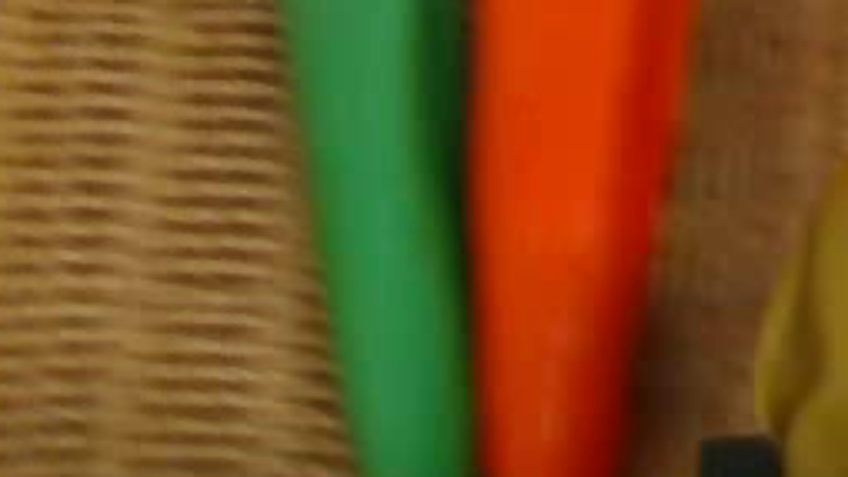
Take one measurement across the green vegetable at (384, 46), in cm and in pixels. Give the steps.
Physical span: about 2.9 cm
Edge pixels: (290, 62), (458, 34)
Span in pixels = sqrt((458 - 290)^2 + (62 - 34)^2) = 170 px
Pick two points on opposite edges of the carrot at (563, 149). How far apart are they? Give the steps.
Physical span: about 3.5 cm
Edge pixels: (470, 140), (673, 161)
Span in pixels = sqrt((673 - 470)^2 + (161 - 140)^2) = 204 px
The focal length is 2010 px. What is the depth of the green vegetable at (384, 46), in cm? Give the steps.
Depth = focal length * physical span / span in pixels = 2010 * 2.9 / 170 = 34.3 cm
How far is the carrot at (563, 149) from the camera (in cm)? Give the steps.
Depth = focal length * physical span / span in pixels = 2010 * 3.5 / 204 = 34.5 cm
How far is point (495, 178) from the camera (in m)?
0.34
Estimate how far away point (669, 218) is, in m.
0.35
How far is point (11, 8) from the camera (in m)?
0.39
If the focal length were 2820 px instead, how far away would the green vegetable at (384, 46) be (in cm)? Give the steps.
Depth = focal length * physical span / span in pixels = 2820 * 2.9 / 170 = 48.1 cm
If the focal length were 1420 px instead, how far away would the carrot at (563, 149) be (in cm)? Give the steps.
Depth = focal length * physical span / span in pixels = 1420 * 3.5 / 204 = 24.4 cm
